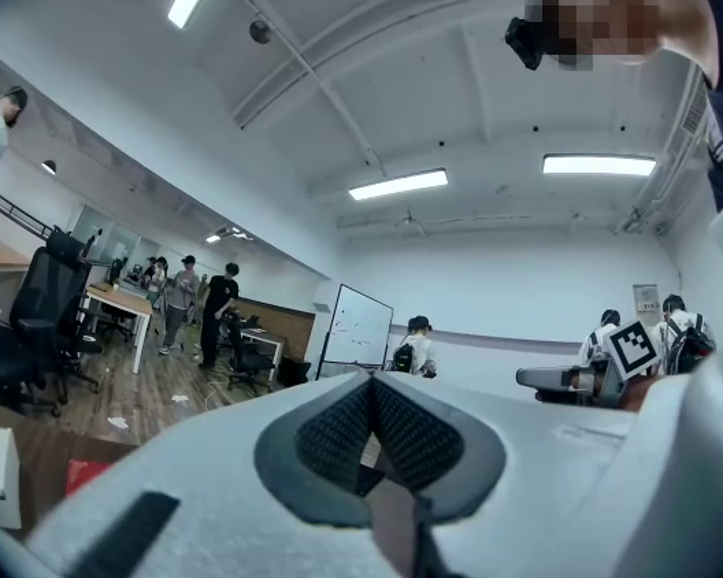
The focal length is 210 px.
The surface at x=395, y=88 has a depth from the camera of 156 cm.
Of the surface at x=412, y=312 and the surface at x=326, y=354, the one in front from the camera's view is the surface at x=326, y=354.
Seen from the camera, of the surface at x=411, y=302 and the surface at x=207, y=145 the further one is the surface at x=411, y=302.
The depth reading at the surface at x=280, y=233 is 306 cm.
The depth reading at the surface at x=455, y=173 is 230 cm.
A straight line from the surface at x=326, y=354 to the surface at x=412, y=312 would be 157 cm long.
